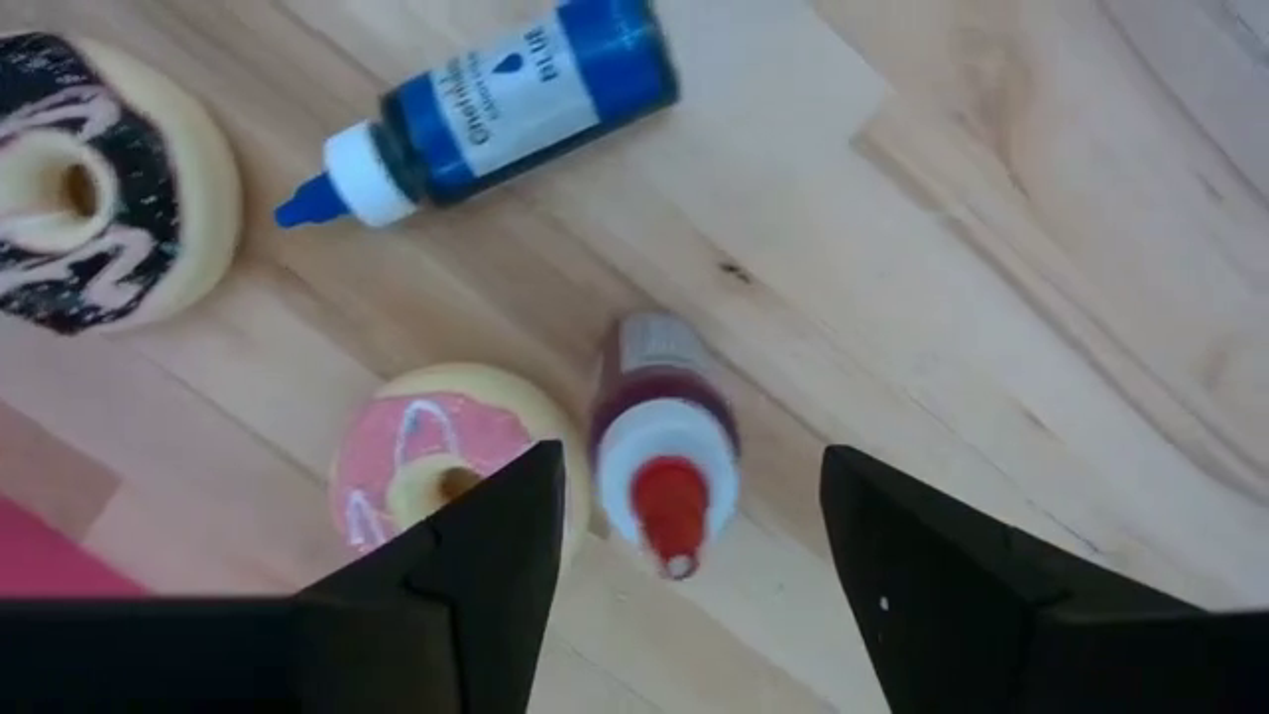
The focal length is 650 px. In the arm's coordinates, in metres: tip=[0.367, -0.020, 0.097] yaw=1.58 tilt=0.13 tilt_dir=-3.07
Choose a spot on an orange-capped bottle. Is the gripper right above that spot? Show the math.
Orange-capped bottle: at (663, 423)
Spot straight below the gripper: (691, 441)
Error right in the image ≈ -0.005 m
Error up in the image ≈ 0.002 m
Image right, in the arm's axes = (cos(yaw), sin(yaw)) = (cos(1.58), sin(1.58)) = (-0.009, 1.000)
Image up, in the arm's axes = (-sin(yaw), cos(yaw)) = (-1.000, -0.009)
Move = error right × image right + error up × image up = -0.005 × (-0.009, 1.000) + 0.002 × (-1.000, -0.009) = (-0.002, -0.005) m
Goal = tip + move = (0.367, -0.020) + (-0.002, -0.005) = (0.365, -0.025) m
Length of the move = √((-0.002)² + (-0.005)²) = 0.005 m
Lined up (within 0.02 m)? 0.005 < 0.02, so yes
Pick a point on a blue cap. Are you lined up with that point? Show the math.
Blue cap: at (314, 207)
Spot straight below the gripper: (691, 441)
Error right in the image ≈ -0.102 m
Error up in the image ≈ 0.043 m
Image right, in the arm's axes = (cos(yaw), sin(yaw)) = (cos(1.58), sin(1.58)) = (-0.009, 1.000)
Image up, in the arm's axes = (-sin(yaw), cos(yaw)) = (-1.000, -0.009)
Move = error right × image right + error up × image up = -0.102 × (-0.009, 1.000) + 0.043 × (-1.000, -0.009) = (-0.042, -0.102) m
Goal = tip + move = (0.367, -0.020) + (-0.042, -0.102) = (0.325, -0.122) m
Length of the move = √((-0.042)² + (-0.102)²) = 0.110 m
Lined up (within 0.02 m)? 0.110 ≥ 0.02, so no
